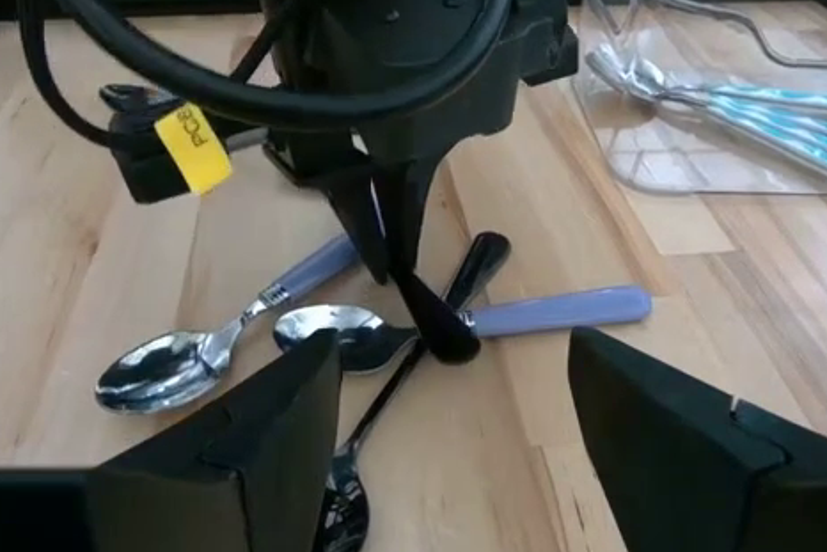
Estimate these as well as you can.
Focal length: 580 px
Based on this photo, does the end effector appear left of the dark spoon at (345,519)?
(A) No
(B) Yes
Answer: (A)
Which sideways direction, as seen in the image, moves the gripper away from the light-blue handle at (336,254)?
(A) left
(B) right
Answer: (B)
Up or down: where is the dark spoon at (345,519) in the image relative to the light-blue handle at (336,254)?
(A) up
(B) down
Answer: (B)
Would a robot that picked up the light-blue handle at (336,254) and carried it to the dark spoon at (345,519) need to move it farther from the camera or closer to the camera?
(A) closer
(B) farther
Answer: (A)
